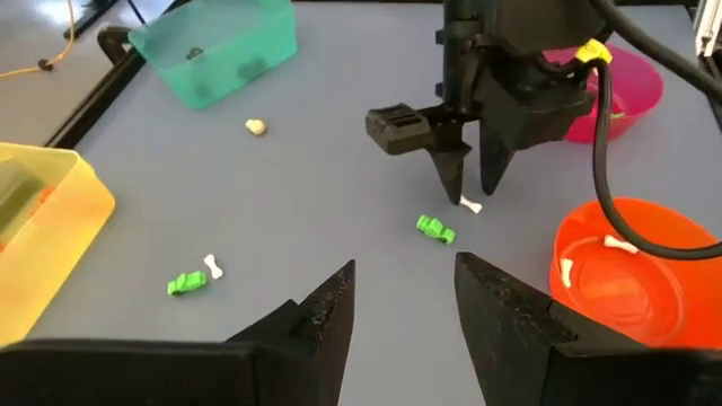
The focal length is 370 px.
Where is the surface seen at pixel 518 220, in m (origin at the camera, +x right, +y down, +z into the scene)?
(0.141, 0.013, 0.332)

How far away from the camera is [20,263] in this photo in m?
0.30

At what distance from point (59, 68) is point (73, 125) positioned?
2366mm

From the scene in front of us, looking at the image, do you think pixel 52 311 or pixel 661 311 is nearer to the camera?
pixel 661 311

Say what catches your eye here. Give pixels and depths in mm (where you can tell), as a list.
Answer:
- beige trinket [256,128]: 421 mm
- orange bowl [617,268]: 296 mm
- teal tray [214,45]
- white bone [212,267]: 333 mm

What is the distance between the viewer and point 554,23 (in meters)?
0.18

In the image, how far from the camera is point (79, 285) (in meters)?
0.34

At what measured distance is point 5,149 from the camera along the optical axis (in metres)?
0.37

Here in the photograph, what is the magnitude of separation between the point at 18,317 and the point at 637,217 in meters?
0.52

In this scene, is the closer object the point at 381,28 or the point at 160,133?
the point at 160,133

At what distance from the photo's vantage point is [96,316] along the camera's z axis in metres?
0.32

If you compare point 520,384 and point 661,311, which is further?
point 661,311

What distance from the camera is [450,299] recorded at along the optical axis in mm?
299

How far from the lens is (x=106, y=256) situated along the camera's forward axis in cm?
35.7

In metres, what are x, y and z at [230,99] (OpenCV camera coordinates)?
(-0.173, -0.139, 0.471)

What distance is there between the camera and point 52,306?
1.093 ft

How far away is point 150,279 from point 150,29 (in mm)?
337

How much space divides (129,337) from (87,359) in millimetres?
339
